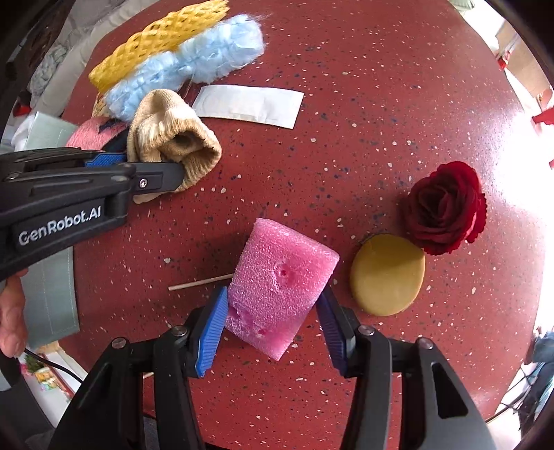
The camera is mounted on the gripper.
[request] Tell me whether the point at (446, 217) is closer to the camera than the point at (121, 332). True or false?
[reply] true
[request] How far is the point at (407, 181) from me, looking through this camera? Tell me briefly.
[reply] 110 millimetres, roughly.
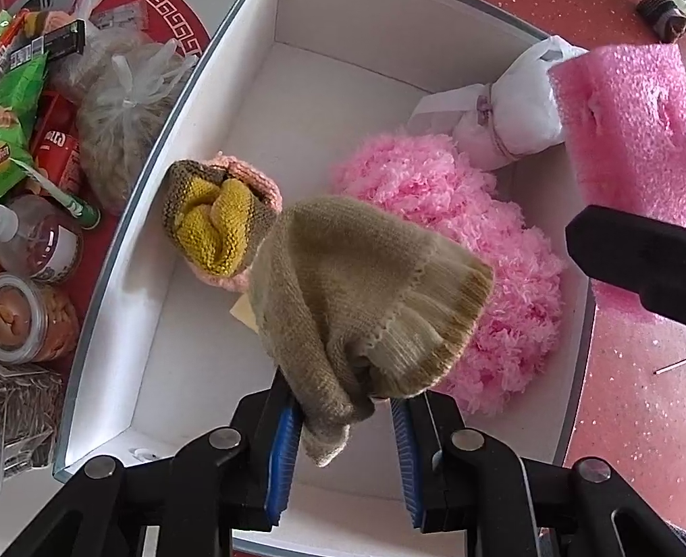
[request] Tell me whether the point at (179, 306) is closer to the camera than the point at (586, 424). True or false?
[reply] true
[request] How far is the point at (164, 342) from me, looking through this camera? Tell me briefly.
[reply] 225 millimetres, roughly.
